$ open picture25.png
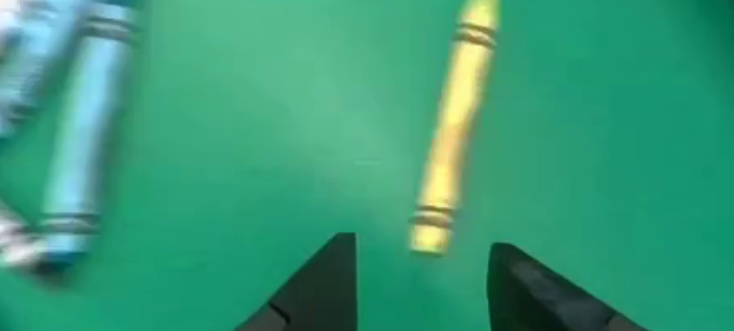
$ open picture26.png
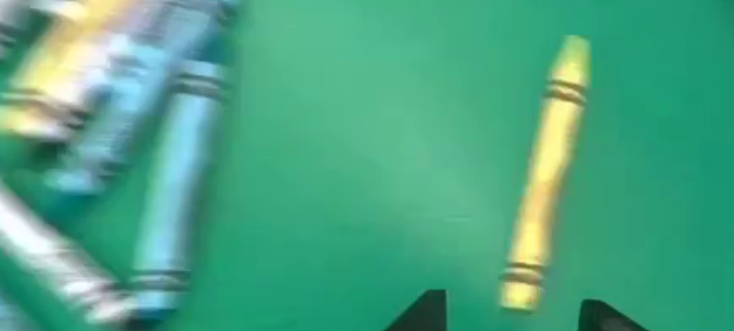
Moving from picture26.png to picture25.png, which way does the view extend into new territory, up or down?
down

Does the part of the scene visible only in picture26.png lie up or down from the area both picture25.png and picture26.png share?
up

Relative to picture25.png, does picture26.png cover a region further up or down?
up

